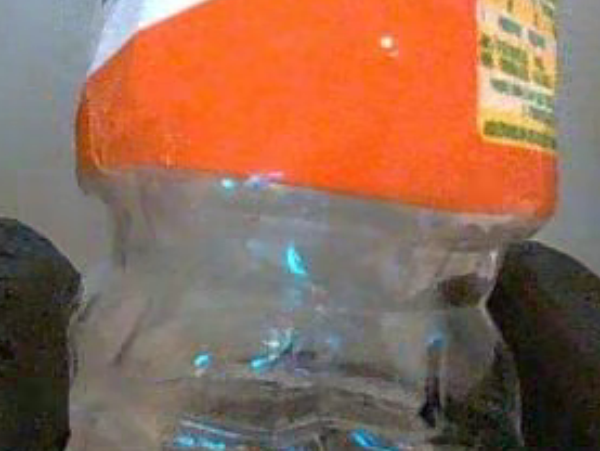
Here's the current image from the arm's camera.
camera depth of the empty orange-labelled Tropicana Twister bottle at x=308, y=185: 68mm.
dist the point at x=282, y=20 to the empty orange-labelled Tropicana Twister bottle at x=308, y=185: 13mm.
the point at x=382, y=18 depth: 69mm.
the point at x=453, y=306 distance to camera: 78mm.
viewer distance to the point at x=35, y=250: 89mm.
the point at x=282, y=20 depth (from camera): 69mm.
